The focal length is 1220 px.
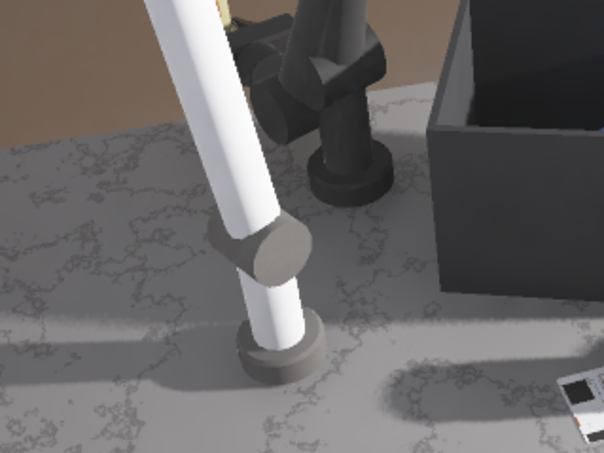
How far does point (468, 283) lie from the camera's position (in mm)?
1307

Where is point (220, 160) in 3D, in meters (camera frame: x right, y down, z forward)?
(-0.071, -0.058, 1.080)

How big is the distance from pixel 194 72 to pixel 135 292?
1.449 feet

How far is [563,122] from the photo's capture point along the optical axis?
1443 millimetres

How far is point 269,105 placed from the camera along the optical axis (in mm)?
1403

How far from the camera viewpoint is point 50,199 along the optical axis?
5.079 ft

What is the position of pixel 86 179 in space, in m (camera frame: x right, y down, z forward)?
(-0.272, -0.060, 1.571)

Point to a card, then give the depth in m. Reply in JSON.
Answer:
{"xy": [597, 404], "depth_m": 1.174}

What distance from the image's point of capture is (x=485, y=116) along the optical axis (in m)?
1.465

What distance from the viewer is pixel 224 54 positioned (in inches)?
40.16

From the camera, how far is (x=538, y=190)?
3.937ft

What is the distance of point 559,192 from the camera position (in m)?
1.195
